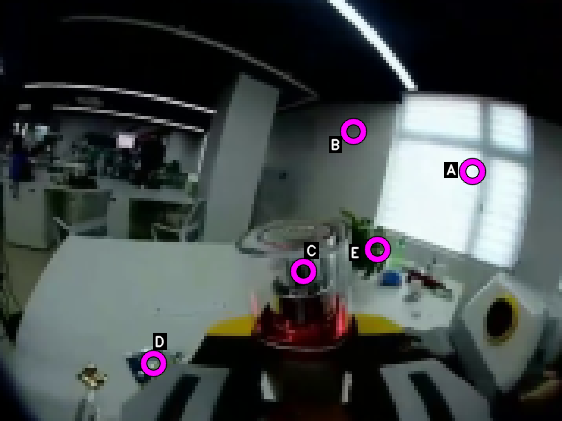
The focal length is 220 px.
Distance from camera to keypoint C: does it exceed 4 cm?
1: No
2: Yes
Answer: 2
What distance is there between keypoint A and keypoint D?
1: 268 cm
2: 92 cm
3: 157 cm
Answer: 1
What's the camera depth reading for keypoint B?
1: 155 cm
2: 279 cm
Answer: 2
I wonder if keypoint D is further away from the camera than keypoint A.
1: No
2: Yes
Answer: 1
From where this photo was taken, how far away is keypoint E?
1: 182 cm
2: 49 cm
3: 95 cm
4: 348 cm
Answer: 3
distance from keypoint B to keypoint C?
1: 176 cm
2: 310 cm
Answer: 2
